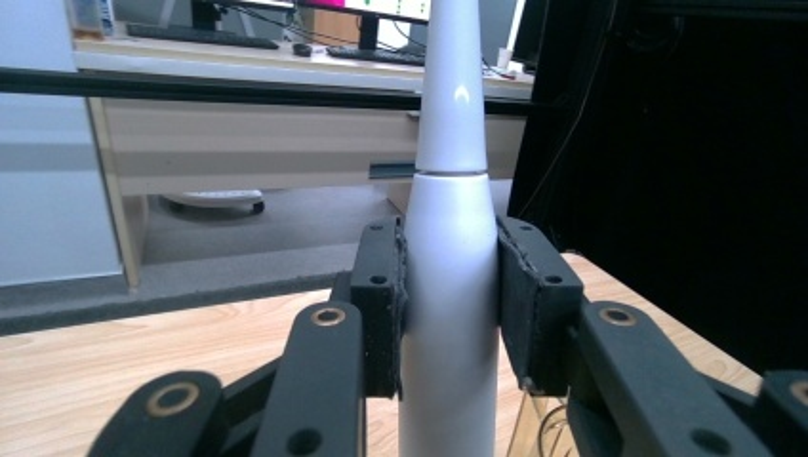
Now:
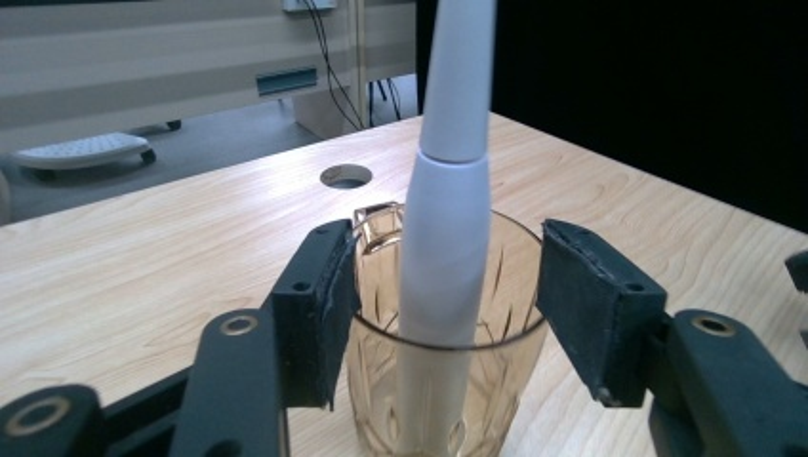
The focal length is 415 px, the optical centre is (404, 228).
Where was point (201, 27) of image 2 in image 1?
[338, 119]
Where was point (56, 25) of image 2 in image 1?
[235, 106]
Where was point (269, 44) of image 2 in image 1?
[388, 139]
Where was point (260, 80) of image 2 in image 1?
[373, 166]
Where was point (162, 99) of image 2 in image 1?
[292, 170]
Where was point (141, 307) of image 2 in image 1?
hidden
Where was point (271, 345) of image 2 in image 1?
on the gripper
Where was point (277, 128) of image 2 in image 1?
[369, 201]
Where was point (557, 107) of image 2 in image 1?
[644, 242]
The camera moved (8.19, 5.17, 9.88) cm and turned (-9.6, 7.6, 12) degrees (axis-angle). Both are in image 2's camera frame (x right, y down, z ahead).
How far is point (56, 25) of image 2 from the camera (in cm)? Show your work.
Match in image 1: (235, 106)
Lens distortion: small
With the camera's turn undone = (235, 106) rotated by (9.6, -7.6, -12) degrees = (120, 64)
Shift in x = 120 − 56 = 64 px
Pixels from centre = 120 − 404 = -284 px
Depth = (focal length × move right − pixels from centre × move ahead) ÷ shift = (415 × 8.19 − (-284) × 9.88) ÷ 64 = (3398.85 − (-2805.92)) ÷ 64 = 6204.77 ÷ 64 = 96.9 cm
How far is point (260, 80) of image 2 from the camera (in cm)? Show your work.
Match in image 1: (373, 166)
Lens distortion: small
With the camera's turn undone = (373, 166) rotated by (9.6, -7.6, -12) degrees = (294, 105)
Shift in x = 294 − 260 = 34 px
Pixels from centre = 294 − 404 = -110 px
Depth = (focal length × move right − pixels from centre × move ahead) ÷ shift = (415 × 8.19 − (-110) × 9.88) ÷ 34 = (3398.85 − (-1086.8)) ÷ 34 = 4485.65 ÷ 34 = 131.9 cm
